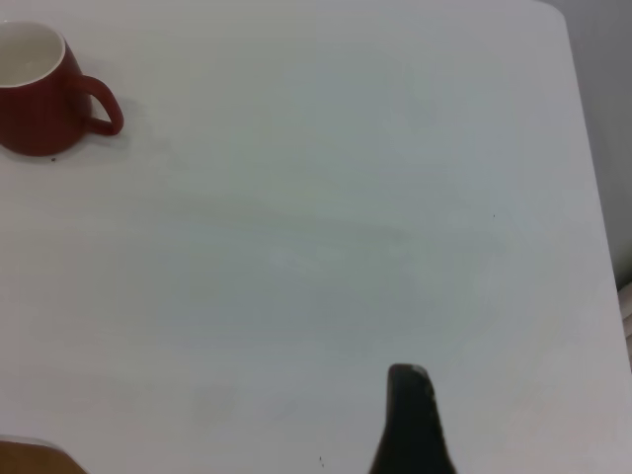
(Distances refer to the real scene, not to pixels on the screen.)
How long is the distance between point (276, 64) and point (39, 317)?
1.128ft

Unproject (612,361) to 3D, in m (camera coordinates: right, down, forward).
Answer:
(0.252, 0.100, 0.505)

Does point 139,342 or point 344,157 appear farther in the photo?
point 344,157

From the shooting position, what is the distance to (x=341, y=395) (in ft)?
1.549

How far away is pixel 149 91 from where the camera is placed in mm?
604

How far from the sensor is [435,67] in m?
0.655

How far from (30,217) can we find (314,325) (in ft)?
0.864

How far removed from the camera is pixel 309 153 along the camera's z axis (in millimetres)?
585

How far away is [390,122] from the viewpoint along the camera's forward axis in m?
0.612

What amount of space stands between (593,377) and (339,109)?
341 mm

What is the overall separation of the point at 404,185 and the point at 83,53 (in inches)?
13.91

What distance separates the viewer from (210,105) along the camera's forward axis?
603 millimetres

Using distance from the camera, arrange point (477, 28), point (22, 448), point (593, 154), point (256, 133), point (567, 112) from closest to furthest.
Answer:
point (22, 448)
point (256, 133)
point (567, 112)
point (477, 28)
point (593, 154)

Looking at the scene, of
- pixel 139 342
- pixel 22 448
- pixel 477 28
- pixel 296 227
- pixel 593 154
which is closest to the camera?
pixel 22 448

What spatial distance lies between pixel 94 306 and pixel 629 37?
26.05 inches

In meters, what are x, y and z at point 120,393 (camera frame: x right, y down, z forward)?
(-0.144, 0.115, 0.459)

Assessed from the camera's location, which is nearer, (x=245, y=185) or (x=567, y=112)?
(x=245, y=185)

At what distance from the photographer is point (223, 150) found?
0.577 m

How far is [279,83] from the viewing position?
625mm

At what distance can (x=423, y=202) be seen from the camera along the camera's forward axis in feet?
1.863

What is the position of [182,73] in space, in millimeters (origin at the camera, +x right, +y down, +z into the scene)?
(-132, -173, 619)

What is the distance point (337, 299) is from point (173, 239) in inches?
6.00

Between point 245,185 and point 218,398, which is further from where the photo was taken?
point 245,185
